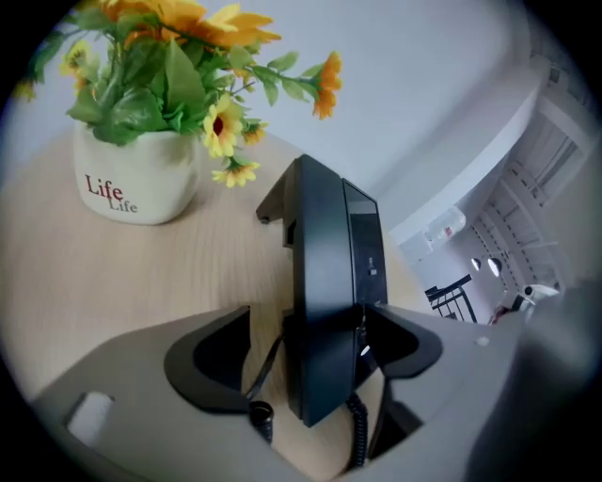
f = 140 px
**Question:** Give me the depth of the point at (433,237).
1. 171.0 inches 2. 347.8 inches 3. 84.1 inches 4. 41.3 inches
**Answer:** 4

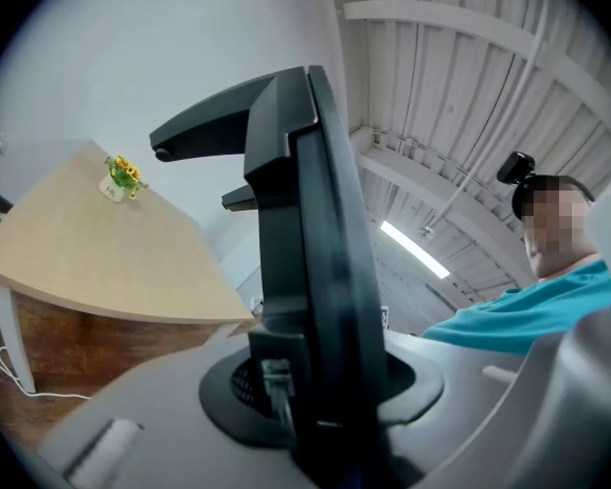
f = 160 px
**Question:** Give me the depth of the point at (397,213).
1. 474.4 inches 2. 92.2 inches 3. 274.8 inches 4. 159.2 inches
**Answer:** 2

